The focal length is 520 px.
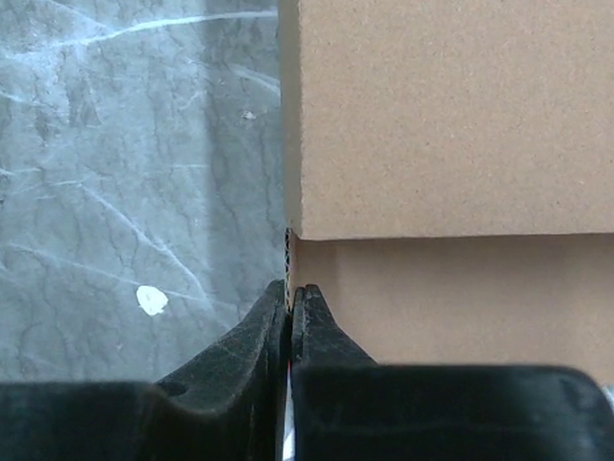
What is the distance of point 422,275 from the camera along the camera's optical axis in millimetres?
177

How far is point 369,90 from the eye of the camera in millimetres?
111

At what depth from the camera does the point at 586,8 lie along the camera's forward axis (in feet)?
0.37

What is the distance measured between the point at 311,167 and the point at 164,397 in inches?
3.14

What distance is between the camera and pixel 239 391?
0.07m

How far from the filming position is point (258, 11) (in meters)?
0.17

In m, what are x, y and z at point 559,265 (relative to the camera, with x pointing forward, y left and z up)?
(0.180, -0.089, -0.012)

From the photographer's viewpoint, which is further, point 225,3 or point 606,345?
point 606,345

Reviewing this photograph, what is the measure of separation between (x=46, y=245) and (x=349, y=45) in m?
0.12

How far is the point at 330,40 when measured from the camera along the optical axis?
0.11 m

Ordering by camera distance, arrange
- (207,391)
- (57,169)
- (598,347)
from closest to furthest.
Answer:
(207,391) < (57,169) < (598,347)

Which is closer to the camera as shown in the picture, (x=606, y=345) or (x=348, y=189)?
(x=348, y=189)

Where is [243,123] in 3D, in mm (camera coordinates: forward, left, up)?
(170, 21, 35)

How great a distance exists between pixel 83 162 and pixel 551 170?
5.37 inches

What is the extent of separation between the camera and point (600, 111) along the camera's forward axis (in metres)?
0.12

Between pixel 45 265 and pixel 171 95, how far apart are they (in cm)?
6.8

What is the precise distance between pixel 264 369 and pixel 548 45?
0.304 feet

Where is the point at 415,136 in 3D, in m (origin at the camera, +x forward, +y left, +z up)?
(0.112, -0.024, 0.020)

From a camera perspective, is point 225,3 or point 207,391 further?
point 225,3

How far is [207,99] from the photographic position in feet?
0.55

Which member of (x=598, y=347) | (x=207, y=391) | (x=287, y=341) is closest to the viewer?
(x=207, y=391)

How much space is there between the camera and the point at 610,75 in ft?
0.38
